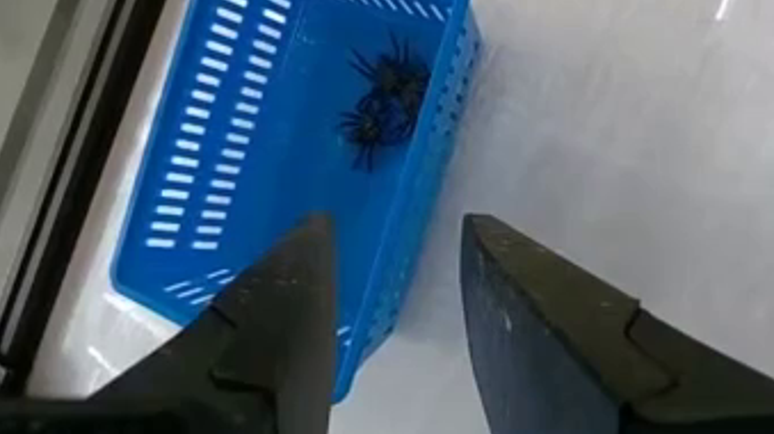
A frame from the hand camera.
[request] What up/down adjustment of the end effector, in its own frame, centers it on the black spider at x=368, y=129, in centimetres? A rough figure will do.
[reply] down by 5 centimetres
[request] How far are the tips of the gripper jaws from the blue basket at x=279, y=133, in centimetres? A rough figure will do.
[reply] 22 centimetres
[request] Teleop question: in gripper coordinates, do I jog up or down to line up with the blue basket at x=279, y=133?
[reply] down
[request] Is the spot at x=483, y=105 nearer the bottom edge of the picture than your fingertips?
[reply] no
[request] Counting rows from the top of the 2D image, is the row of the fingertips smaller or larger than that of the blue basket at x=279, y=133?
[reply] larger
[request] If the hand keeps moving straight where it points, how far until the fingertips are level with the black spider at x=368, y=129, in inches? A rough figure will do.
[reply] 7 inches
